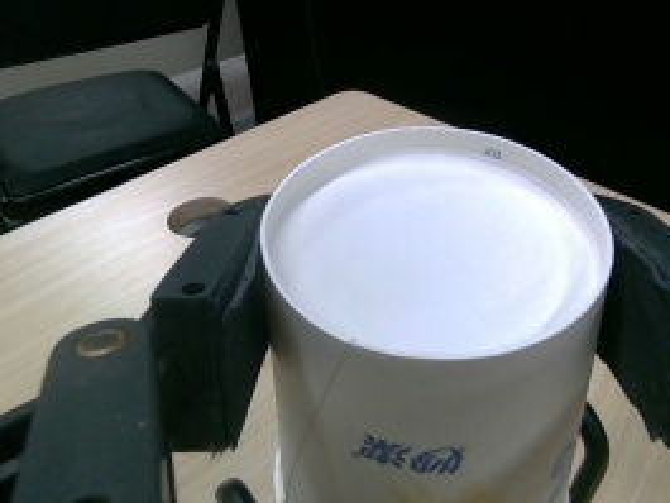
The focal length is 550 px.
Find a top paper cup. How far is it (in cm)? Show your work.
Position in the image: (433, 314)
Edges: (269, 314), (600, 314)
Size in pixels = 600 - 269 = 331 px
Physical size ≈ 4.8 cm
Depth = focal length × physical size / size in pixels = 550 × 4.8 / 331 = 8.0 cm
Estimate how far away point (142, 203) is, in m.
0.43
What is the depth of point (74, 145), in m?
0.94
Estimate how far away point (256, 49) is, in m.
1.44
